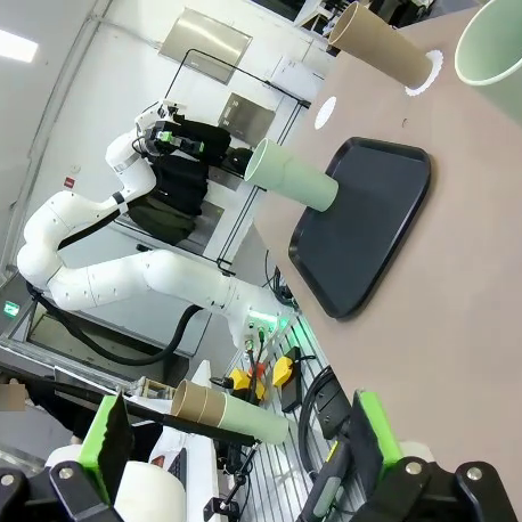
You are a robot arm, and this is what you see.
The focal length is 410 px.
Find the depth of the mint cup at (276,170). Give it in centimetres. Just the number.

68.1

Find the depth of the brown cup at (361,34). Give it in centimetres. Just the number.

50.5

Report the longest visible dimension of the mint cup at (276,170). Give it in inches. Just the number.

6.7

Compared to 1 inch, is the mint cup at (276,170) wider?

yes

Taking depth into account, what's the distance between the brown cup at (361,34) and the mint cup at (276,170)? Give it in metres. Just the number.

0.271

